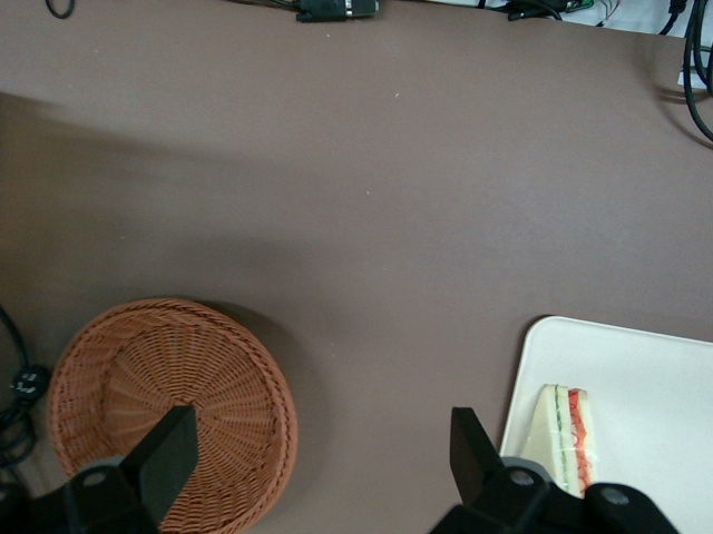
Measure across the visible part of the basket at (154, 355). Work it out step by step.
True span ≈ 28.6 cm
Edges: (68, 348), (286, 480)
Span in pixels = √((286 - 68)² + (480 - 348)²) = 255 px
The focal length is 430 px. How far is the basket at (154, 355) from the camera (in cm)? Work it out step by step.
Depth = focal length × true span / span in pixels = 430 × 28.6 / 255 = 48.2 cm
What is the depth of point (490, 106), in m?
0.47
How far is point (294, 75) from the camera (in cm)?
48.6
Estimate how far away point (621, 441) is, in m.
0.50
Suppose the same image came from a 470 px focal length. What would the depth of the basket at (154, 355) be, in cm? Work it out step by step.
Depth = focal length × true span / span in pixels = 470 × 28.6 / 255 = 52.7 cm
